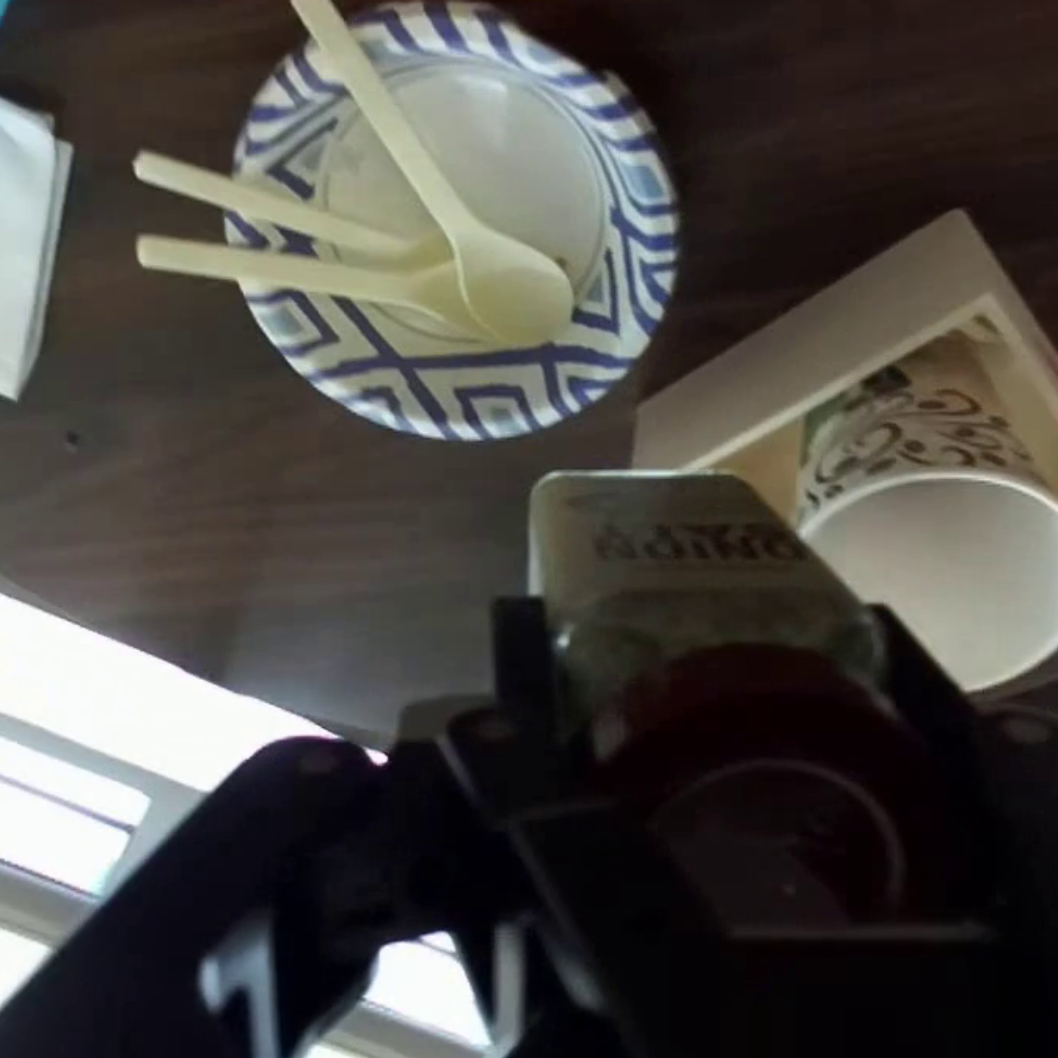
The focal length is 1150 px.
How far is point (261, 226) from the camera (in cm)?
38.4
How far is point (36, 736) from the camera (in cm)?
93.2
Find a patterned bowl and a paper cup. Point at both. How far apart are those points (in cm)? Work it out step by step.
Patterned bowl: at (536, 129), depth ≈ 37.2 cm
Paper cup: at (933, 517), depth ≈ 34.0 cm
Gap across the image ≈ 17.1 cm
Depth gap = 37.2 − 34.0 = 3.2 cm
Distance = √(gap across the image² + depth gap²) = √(17.1² + 3.2²) = 17.4 cm
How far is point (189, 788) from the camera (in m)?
0.955
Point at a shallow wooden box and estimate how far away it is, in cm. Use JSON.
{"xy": [933, 294], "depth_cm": 35.2}
